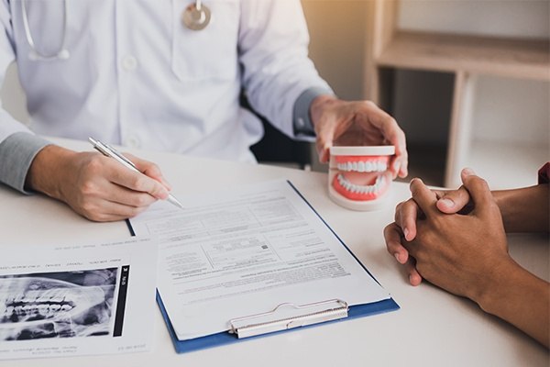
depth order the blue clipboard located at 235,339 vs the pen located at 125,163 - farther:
the pen
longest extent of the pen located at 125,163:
14 centimeters
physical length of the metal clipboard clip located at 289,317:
12 centimeters
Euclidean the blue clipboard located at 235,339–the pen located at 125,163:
31 centimeters
